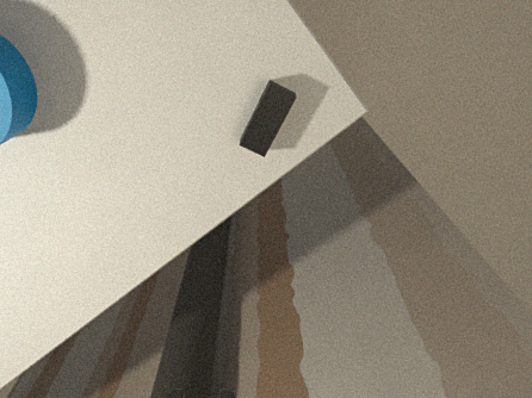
Sideways, where's the roll of tape at (1, 79) compared to the fingertips? Left by 18.5 cm
Find the left/right offset of the block at (267, 118) relative to the tips of the gripper. Right by 3.7 cm
Give the horizontal offset in the image from the fingertips to pixel (153, 56). Left by 6.6 cm
how far forward along the gripper's axis is the block at (267, 118) relative to the finger tips 29.6 cm
How much approach distance remains between the fingertips and the roll of tape at (1, 79)? 27.7 cm
How far are you from pixel (501, 368)? Measure from the fingertips. 39.7 cm
